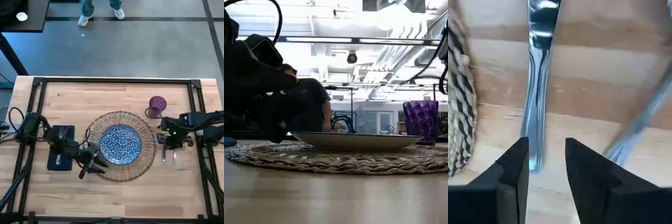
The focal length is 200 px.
Which way, and how far, should the hand shift sideways to be centered on the spoon at <657, 102>? I need it in mm.
=> 54mm right.
In the image seen by the wrist camera, must the arm shift upward or downward to aim at the spoon at <657, 102>?
=> Up.
